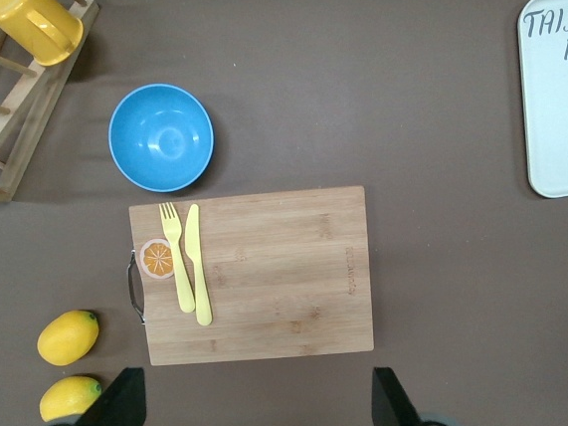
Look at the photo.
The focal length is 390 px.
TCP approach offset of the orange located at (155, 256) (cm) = 38.0
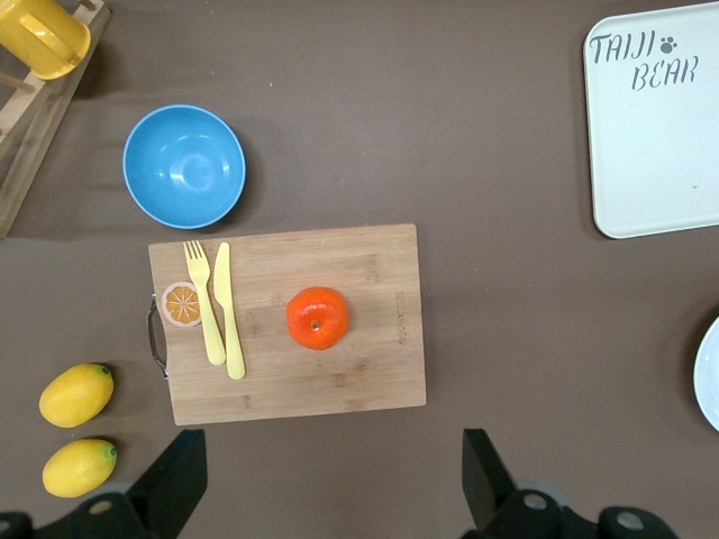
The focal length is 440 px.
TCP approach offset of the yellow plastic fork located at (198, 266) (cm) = 37.1
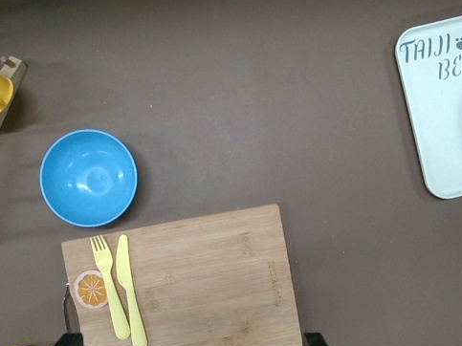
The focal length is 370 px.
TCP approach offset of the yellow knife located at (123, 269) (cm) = 37.9
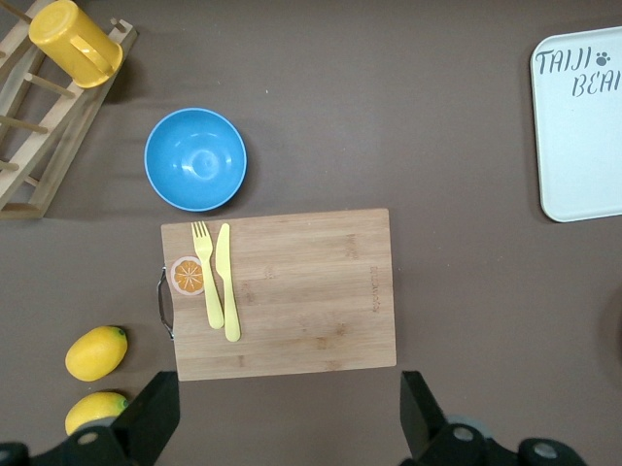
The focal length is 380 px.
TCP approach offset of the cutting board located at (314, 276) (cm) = 38.4
